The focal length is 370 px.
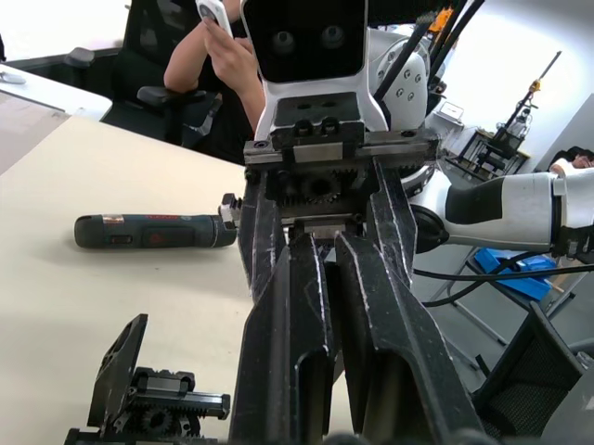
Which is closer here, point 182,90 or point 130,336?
point 130,336

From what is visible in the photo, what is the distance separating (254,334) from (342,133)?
0.087 meters

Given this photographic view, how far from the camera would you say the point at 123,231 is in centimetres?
35.9

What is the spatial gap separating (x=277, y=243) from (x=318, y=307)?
0.054 metres

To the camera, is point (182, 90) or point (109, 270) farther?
point (182, 90)

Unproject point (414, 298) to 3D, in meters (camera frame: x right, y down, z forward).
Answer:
(0.022, 0.014, 0.067)

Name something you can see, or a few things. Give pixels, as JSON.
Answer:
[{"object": "seated person", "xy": [204, 57]}]

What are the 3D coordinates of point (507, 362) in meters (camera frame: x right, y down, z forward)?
(0.402, 0.274, 0.692)

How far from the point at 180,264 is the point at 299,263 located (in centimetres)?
34.6

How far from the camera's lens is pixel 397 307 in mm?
64

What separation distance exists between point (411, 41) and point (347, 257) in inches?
6.68

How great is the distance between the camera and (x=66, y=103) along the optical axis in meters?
0.909

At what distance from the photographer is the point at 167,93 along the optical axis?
39.08 inches

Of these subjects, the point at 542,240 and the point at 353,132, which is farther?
the point at 542,240

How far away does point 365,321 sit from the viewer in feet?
0.203

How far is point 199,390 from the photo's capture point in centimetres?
28.2

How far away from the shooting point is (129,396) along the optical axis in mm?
198

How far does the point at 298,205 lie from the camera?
0.153 meters
